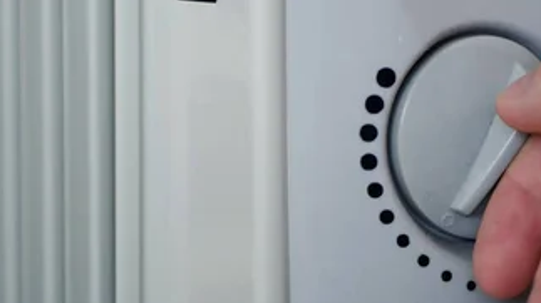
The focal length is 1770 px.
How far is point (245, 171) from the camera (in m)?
0.42
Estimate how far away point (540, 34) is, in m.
0.44
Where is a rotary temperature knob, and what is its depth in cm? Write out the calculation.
Location: (454, 131)
Edges: (431, 231), (479, 35)
Size in the image = sqrt((479 - 431)**2 + (231 - 35)**2) = 202 px
True size ~ 4.9 cm
Depth = focal length * true size / size in the image = 1770 * 4.9 / 202 = 42.9 cm
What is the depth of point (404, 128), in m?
0.42
